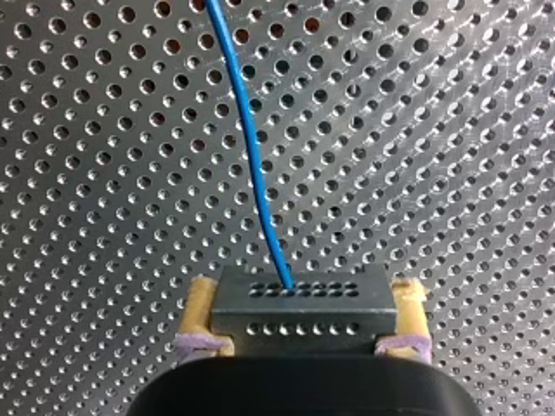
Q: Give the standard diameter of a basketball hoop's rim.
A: 18 inches (about 46 cm)
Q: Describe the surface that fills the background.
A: It is a shiny grey sheet perforated with many round holes.
Q: I'm trying to tell which is farther from the camera, the connector located at (302,316) or the spot at (463,354).
A: The spot at (463,354).
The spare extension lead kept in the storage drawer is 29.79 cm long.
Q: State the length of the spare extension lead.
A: The spare extension lead is 29.79 cm long.
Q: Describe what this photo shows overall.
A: A thin blue cable runs down from the top of the photo into a dark grey block with two rows of small holes. The block sits between two yellowish pads with purple patches, above a rounded black shape at the bottom edge. Behind it all is a shiny grey sheet covered in round holes.
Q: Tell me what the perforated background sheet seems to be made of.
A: It seems to be made of metal.
